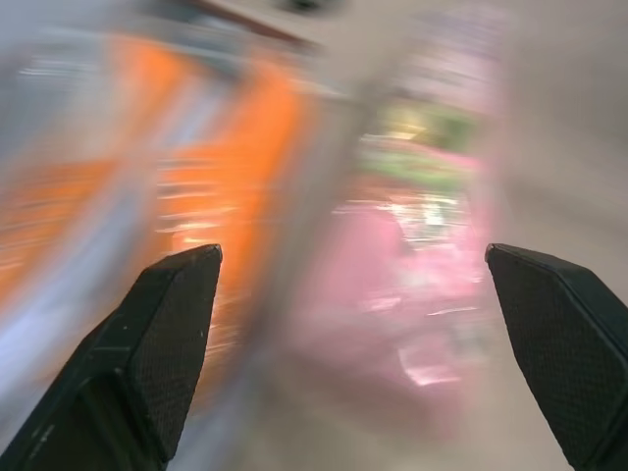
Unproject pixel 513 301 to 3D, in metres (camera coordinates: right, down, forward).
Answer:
(0.046, 0.015, 0.088)

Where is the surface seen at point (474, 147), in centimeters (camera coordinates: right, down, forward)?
(7.0, -3.9, 16.7)

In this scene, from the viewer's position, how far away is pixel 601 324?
6.1 cm

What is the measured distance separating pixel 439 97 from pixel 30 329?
0.194 metres

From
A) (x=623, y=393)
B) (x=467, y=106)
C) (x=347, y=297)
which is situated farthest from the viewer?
(x=467, y=106)

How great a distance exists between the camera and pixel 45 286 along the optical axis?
13.6 cm

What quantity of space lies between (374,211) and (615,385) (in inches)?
3.79

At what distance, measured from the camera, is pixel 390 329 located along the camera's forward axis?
4.66 inches

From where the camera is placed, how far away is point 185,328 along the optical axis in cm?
7.6

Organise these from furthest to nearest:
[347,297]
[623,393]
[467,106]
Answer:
[467,106] → [347,297] → [623,393]

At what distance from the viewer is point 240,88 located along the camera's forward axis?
20.6cm

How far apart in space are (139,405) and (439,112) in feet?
0.554

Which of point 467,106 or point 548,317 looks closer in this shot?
point 548,317

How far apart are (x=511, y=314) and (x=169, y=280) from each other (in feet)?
0.247

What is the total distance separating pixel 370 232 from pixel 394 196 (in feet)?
0.064

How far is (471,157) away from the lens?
0.163 meters

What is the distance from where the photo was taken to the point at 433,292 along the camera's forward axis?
12.6 centimetres

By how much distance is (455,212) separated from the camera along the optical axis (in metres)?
0.144

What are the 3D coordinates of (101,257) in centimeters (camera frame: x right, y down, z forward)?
(-7.9, 0.8, 14.3)

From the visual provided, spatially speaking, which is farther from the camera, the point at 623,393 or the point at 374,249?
the point at 374,249

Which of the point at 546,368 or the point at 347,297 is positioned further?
the point at 347,297

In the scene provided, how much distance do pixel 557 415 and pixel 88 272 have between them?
0.485ft

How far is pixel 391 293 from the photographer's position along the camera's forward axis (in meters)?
0.125
